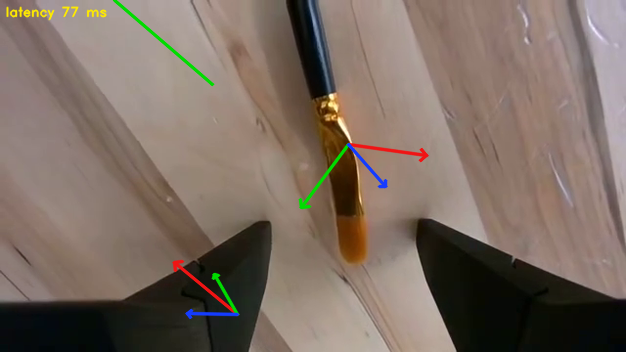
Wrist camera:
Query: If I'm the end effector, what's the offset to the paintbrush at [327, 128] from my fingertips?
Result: Left by 1 centimeter, up by 4 centimeters and back by 1 centimeter
